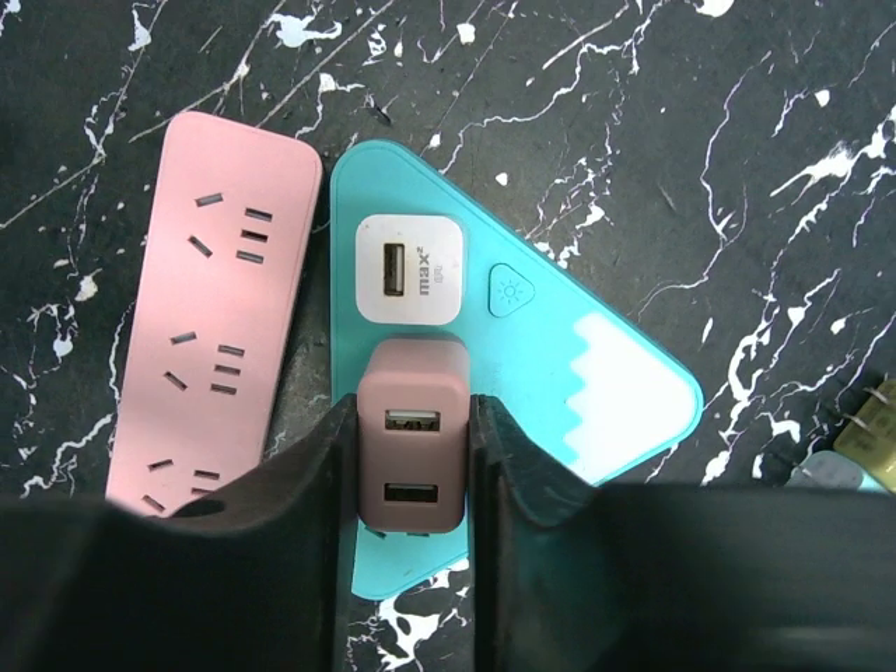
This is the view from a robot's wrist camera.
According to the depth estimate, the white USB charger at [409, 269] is 0.130 m from the camera.
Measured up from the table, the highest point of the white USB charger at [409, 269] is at 0.069 m.
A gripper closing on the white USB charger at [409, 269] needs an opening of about 0.025 m.
